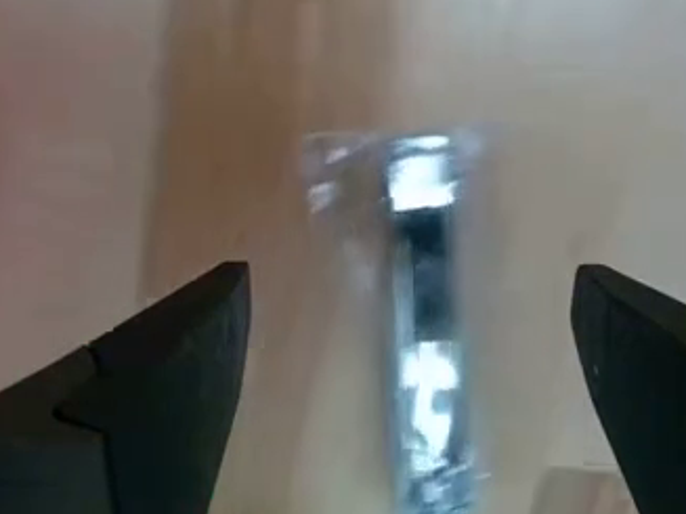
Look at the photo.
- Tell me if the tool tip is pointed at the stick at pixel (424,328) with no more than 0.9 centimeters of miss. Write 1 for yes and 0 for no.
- 0
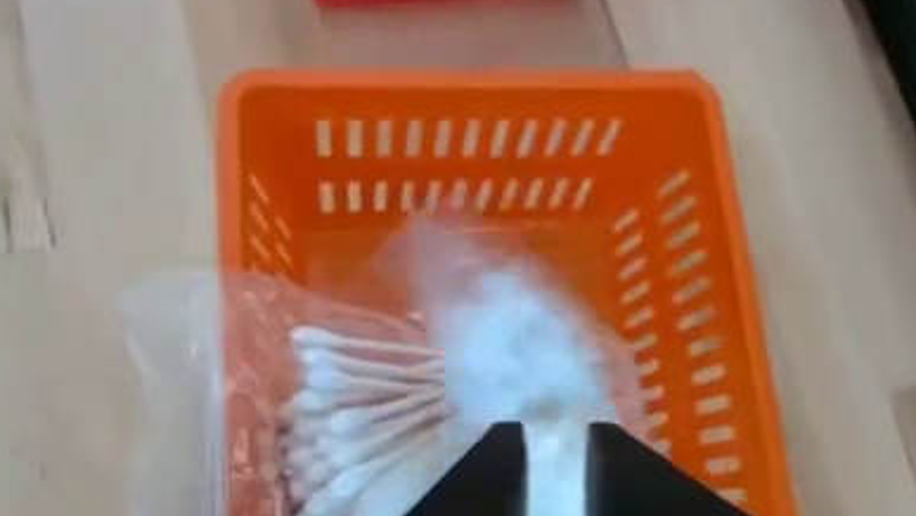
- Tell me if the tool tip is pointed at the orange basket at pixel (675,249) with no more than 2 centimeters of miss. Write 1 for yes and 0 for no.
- 0
